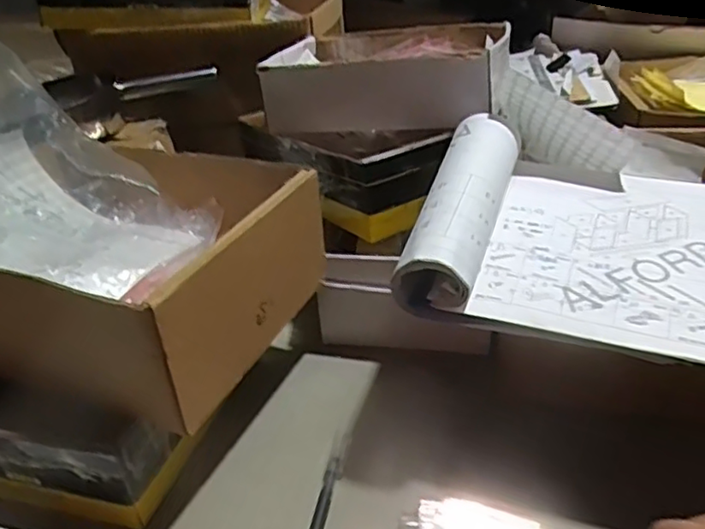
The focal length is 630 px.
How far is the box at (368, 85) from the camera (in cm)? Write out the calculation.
Endpoints: (258, 78), (508, 67)
True span: about 25.3 cm
Span in pixels = sqrt((508 - 258)^2 + (78 - 67)^2) = 250 px
Depth = focal length * true span / span in pixels = 630 * 25.3 / 250 = 63.8 cm
